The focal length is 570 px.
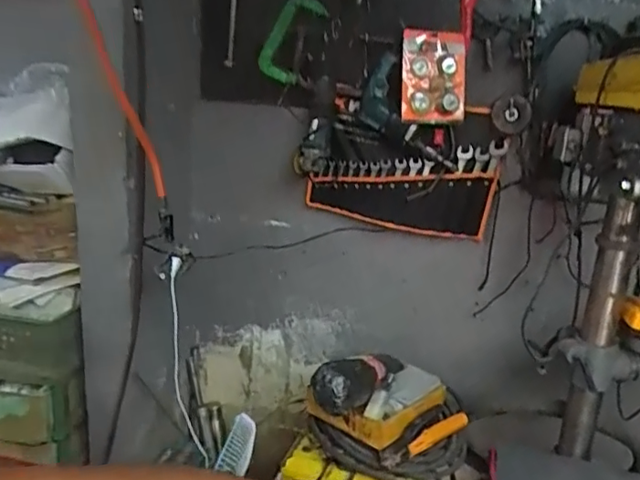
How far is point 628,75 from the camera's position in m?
1.030

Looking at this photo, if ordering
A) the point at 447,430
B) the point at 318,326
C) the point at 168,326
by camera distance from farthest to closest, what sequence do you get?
the point at 318,326 > the point at 168,326 > the point at 447,430

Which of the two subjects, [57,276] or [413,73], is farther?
[57,276]

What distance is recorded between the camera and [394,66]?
1.414 metres

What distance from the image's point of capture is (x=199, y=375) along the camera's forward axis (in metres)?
1.922

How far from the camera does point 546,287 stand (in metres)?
1.541

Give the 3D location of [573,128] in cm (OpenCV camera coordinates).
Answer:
(55.9, -24.6, 127.2)

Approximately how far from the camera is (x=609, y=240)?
3.886 feet

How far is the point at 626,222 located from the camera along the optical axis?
1.159m

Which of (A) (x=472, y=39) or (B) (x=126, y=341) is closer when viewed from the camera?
(A) (x=472, y=39)

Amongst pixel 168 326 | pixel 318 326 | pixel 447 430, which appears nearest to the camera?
pixel 447 430

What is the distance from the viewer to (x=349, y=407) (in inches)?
52.18

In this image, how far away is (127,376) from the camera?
1604 mm

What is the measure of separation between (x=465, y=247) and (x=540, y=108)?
412mm

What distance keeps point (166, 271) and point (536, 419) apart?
3.158 ft

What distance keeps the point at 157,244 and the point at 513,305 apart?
37.96 inches

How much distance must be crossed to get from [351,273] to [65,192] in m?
0.851

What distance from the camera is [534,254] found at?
1.540 m

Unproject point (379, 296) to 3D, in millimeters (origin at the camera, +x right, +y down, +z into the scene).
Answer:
(179, 169, 1727)

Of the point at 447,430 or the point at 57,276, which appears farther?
the point at 57,276

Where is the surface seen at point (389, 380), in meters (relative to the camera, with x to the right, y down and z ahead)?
(0.168, 0.341, 1.386)

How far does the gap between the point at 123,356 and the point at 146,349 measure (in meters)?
0.082

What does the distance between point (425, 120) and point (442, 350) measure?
2.233 ft
